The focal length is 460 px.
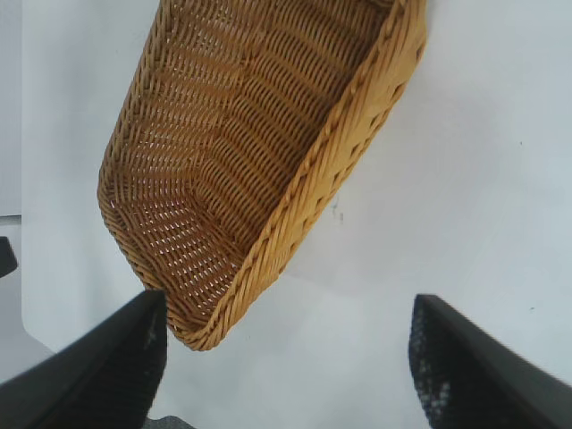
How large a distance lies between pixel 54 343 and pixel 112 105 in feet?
1.163

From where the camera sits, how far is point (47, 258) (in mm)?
636

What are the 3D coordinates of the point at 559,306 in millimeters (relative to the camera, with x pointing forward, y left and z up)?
(247, -143, -52)

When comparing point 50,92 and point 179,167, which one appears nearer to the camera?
point 179,167

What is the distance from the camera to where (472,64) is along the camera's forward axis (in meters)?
0.264

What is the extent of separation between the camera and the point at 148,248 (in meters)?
0.355

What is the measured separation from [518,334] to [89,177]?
482 millimetres

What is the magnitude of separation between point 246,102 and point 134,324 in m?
0.295

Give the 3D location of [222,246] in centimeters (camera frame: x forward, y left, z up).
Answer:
(38.7, 5.7, -3.2)

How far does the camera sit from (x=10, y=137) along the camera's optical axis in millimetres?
680

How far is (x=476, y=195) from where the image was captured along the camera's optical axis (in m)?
0.268

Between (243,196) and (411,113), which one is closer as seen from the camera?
(411,113)

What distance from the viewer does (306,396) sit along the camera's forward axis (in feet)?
1.184

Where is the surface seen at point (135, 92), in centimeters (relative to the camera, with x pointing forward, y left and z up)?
(34.3, 11.5, 8.7)

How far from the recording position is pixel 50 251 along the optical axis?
63.1cm

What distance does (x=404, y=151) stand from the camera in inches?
11.53

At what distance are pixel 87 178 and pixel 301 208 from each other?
1.300 ft

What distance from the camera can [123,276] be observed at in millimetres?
521

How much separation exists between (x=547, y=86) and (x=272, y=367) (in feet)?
0.928

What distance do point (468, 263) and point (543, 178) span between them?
0.063m

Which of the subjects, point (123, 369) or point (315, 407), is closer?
point (123, 369)

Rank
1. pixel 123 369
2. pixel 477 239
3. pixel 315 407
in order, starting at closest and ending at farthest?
1. pixel 123 369
2. pixel 477 239
3. pixel 315 407

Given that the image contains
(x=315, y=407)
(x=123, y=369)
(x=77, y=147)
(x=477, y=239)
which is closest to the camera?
(x=123, y=369)
